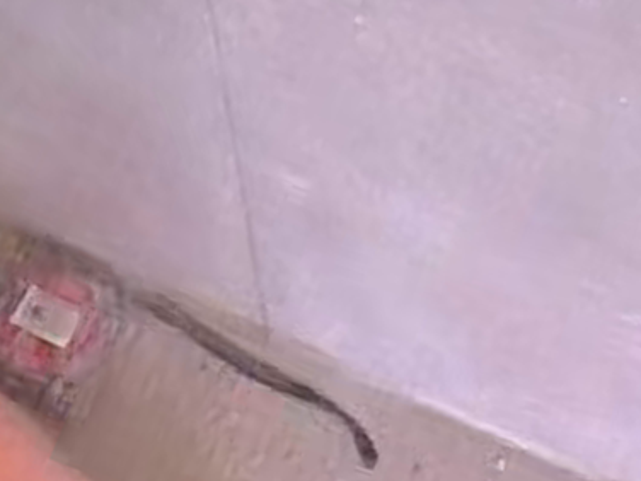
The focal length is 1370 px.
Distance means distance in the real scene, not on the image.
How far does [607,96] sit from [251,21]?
0.13 meters

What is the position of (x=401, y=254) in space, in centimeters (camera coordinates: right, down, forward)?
(3.3, 0.6, 55.0)

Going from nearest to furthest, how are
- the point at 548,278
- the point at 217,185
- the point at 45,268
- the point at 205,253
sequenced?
the point at 548,278 < the point at 217,185 < the point at 205,253 < the point at 45,268

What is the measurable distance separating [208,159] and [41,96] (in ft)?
0.26

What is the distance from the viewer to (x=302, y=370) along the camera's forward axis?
693 mm

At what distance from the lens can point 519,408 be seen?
62.2cm

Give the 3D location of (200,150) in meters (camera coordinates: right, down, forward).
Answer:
(-0.049, -0.037, 0.569)

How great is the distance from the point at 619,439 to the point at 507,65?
0.24m

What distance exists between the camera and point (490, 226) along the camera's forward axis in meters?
0.49

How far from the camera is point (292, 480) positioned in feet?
2.20

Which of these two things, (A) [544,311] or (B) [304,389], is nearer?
(A) [544,311]

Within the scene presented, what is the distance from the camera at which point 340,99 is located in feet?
1.55

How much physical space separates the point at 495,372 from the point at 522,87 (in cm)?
21.4

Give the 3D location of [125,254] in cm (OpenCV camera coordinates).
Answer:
(-9.5, 0.6, 68.8)

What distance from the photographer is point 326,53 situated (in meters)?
0.45

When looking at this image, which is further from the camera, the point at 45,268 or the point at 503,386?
the point at 45,268

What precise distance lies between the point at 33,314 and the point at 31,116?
0.11 m

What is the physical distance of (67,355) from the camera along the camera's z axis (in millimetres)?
685

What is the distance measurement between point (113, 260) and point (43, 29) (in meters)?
0.18

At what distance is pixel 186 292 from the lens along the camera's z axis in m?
0.69

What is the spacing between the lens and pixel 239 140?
1.781 feet

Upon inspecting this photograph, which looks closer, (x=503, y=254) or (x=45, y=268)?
(x=503, y=254)

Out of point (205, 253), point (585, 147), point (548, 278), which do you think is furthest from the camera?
point (205, 253)
